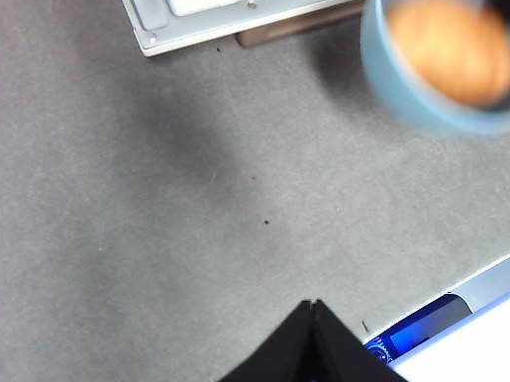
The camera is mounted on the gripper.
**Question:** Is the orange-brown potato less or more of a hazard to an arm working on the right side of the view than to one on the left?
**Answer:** more

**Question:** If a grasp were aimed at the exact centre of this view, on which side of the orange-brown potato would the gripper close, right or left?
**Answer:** left

